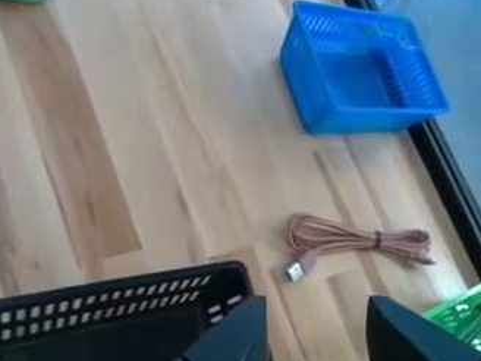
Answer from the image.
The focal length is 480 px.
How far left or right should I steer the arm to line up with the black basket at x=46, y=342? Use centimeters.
14.8 cm to the left
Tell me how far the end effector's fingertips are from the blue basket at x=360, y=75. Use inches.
17.3 in
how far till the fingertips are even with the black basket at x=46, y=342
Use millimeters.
141 mm
